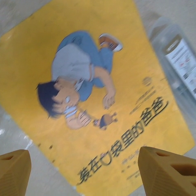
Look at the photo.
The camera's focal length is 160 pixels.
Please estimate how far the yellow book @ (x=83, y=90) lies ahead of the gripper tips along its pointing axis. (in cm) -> 6.9 cm.
